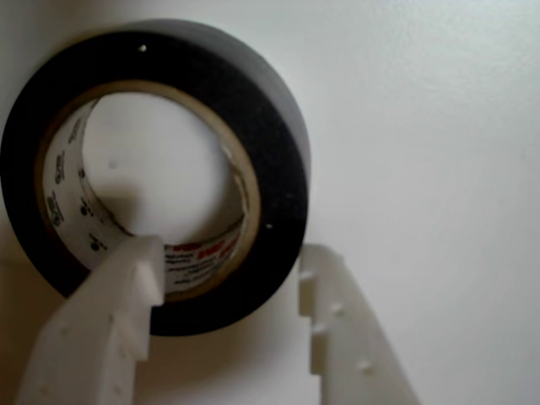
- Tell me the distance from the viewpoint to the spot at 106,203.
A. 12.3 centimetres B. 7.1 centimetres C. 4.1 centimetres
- A.
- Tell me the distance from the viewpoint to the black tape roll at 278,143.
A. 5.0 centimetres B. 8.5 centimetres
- B.
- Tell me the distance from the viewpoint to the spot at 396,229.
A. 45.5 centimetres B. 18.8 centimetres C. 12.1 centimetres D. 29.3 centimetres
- C.
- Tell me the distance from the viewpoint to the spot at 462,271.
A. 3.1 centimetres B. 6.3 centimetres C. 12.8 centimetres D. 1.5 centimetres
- C.
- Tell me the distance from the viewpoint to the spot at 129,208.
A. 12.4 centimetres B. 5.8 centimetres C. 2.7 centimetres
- A.
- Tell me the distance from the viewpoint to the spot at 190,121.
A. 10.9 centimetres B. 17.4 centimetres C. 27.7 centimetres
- A.
